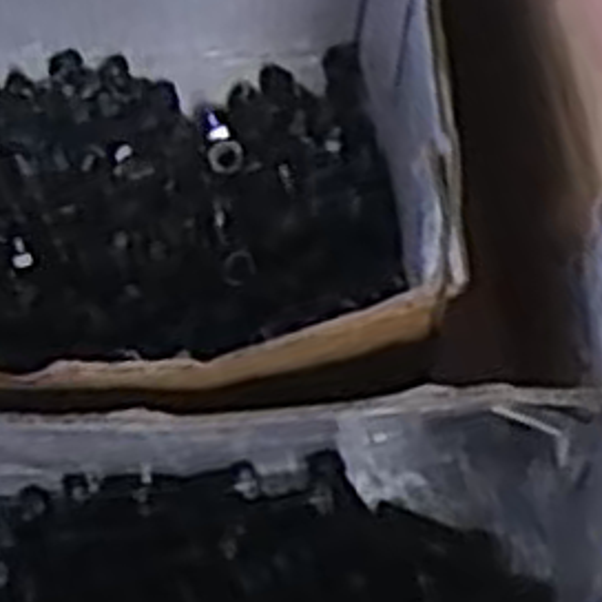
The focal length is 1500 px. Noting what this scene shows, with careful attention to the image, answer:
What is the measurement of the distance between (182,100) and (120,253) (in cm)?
8.0

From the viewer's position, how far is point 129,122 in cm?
44.7

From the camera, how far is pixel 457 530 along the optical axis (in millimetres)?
403

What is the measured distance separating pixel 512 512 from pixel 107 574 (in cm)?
10.9

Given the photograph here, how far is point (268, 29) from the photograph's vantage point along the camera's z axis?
0.47 metres

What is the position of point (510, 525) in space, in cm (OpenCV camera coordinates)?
(5.5, 5.9, 41.1)

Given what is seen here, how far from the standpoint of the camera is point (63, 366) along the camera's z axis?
0.33 metres

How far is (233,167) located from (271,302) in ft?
0.19

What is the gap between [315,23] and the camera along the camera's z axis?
18.18 inches

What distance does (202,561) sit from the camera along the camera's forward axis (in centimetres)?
38.7

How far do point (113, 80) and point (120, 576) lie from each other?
156mm

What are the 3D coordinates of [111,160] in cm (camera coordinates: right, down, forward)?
(-5.5, -4.1, 43.4)

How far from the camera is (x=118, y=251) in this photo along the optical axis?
1.377ft

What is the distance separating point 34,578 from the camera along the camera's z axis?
387 mm

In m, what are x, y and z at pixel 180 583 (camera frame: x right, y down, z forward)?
(-0.031, 0.071, 0.383)

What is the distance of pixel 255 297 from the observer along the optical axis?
39.7 centimetres
